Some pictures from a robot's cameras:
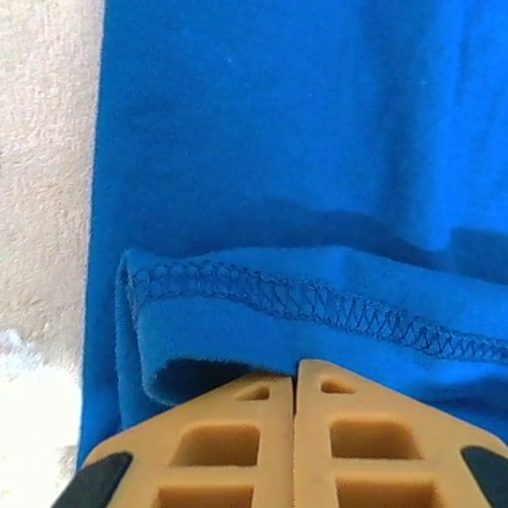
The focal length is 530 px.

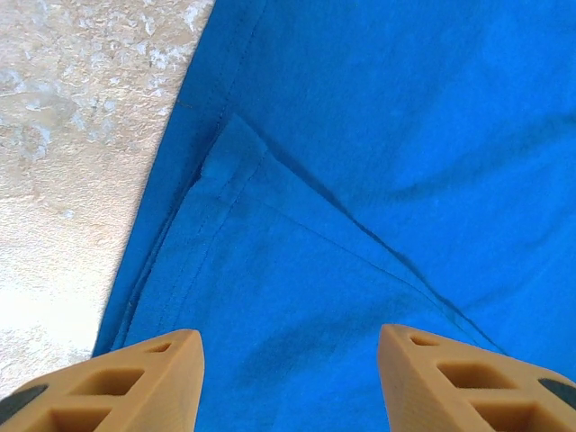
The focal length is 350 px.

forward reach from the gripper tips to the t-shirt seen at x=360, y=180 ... 9.4 centimetres
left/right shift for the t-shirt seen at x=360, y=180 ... Right: 3.6 centimetres
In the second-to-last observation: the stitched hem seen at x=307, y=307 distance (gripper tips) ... 1.4 centimetres
